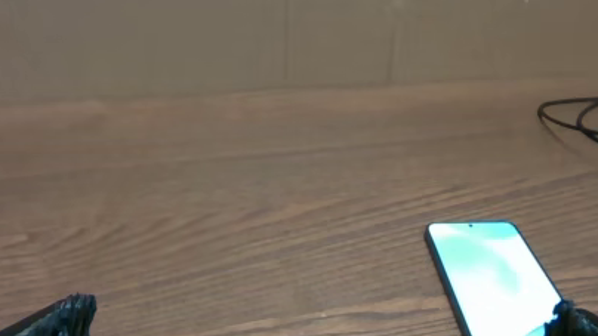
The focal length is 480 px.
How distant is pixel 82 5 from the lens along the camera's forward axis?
1.770ft

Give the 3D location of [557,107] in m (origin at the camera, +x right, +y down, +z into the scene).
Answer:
(0.340, -0.080, 0.609)

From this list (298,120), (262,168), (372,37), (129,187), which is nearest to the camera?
(129,187)

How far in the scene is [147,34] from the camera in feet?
1.87

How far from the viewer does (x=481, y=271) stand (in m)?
0.34

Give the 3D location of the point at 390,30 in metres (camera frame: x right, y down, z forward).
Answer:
(0.121, -0.182, 0.626)

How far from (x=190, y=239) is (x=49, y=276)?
0.10 m

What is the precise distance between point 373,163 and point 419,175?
47 mm

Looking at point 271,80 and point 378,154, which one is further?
point 271,80

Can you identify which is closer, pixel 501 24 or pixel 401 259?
pixel 401 259

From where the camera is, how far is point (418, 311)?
315 mm

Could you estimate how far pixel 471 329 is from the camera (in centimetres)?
29.5

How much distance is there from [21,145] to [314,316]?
1.164 ft

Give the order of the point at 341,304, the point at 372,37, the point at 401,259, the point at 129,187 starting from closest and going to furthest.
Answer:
the point at 341,304 < the point at 401,259 < the point at 129,187 < the point at 372,37

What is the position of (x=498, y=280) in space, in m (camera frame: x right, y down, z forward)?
(0.139, 0.079, 0.329)

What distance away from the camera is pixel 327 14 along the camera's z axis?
0.60 metres

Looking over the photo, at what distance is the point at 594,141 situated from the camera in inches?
20.84

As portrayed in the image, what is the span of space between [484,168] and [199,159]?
0.933 feet

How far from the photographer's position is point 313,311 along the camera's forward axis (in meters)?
0.31

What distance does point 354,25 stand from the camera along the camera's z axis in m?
0.61

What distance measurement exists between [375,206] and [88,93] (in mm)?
382

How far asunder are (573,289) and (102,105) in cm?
51.4

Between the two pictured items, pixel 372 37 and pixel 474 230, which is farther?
pixel 372 37
